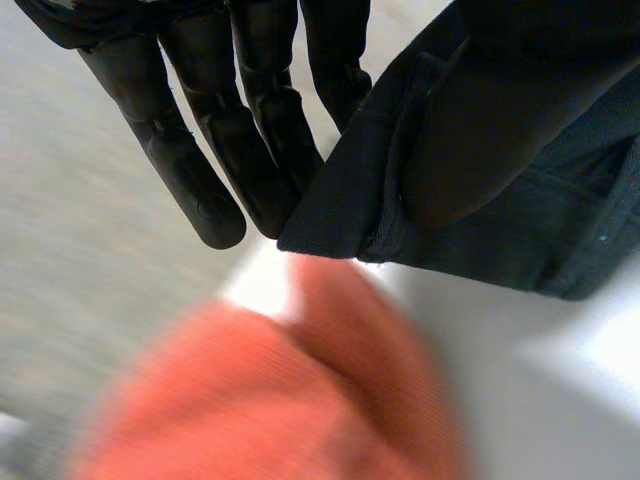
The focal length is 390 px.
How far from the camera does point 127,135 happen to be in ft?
1.64
